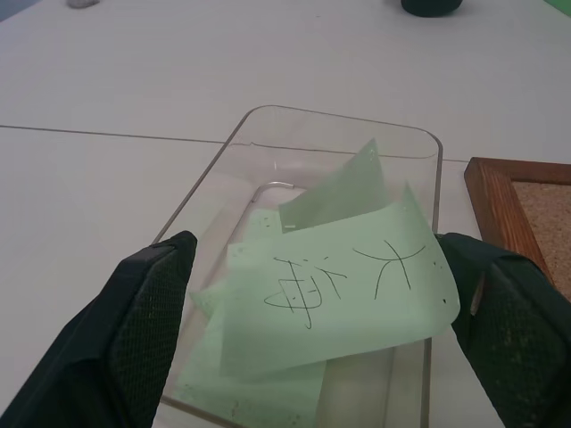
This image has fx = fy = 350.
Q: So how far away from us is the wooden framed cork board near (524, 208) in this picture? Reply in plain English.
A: The wooden framed cork board near (524, 208) is at a depth of 0.202 m.
